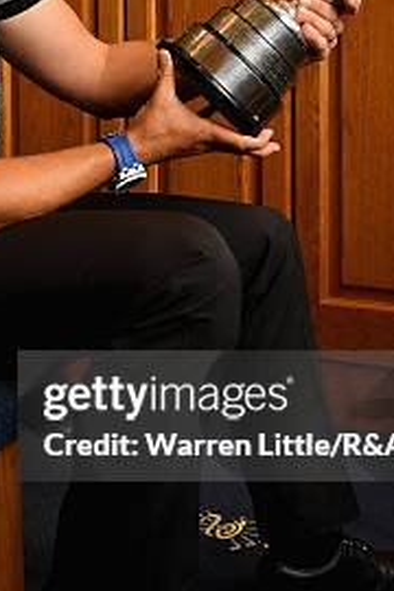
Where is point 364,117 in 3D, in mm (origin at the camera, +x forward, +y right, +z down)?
(2503, 341, -364)

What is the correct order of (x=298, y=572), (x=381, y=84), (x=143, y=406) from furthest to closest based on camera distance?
(x=381, y=84) → (x=298, y=572) → (x=143, y=406)

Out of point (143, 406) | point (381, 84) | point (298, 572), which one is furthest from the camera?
point (381, 84)

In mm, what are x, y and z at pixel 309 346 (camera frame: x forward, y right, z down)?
(1683, 152, 68)

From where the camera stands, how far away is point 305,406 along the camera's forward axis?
1.69m

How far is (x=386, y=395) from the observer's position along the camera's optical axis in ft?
8.49

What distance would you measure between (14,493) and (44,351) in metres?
0.17

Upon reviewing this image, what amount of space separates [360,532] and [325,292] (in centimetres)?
67

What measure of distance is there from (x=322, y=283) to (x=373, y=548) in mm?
798

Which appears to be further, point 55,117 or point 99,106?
point 55,117

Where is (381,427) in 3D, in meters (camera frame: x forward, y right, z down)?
(2.58, 0.38, 0.27)

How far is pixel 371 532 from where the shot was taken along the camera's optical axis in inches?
80.8

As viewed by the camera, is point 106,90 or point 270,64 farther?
point 106,90

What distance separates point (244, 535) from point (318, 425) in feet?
1.30

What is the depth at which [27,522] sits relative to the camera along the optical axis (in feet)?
6.79

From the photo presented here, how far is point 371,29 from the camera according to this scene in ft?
8.07

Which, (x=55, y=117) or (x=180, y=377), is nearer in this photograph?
(x=180, y=377)

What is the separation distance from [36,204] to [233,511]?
0.87m

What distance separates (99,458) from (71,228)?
26 cm

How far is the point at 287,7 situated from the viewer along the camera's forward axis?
164cm

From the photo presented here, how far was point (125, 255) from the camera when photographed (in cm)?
135

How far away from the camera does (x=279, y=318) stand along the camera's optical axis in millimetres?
1652

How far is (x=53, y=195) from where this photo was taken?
4.74 feet
